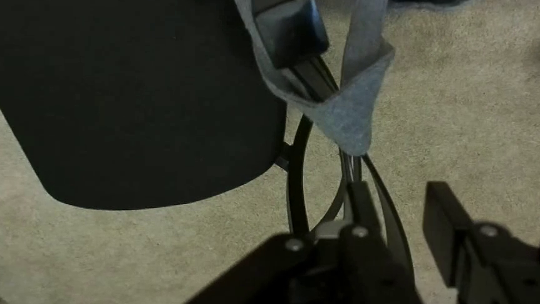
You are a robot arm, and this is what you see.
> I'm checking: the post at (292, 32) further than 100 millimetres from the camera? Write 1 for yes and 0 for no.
1
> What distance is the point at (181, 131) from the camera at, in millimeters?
718 millimetres.
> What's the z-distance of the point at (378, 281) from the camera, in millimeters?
95 millimetres.
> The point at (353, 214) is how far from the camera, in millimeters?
143 millimetres.
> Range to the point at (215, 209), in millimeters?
1442 millimetres.
